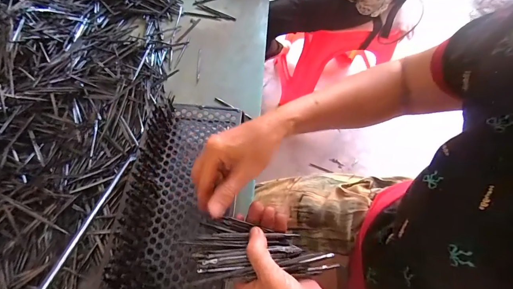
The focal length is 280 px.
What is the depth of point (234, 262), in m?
0.289
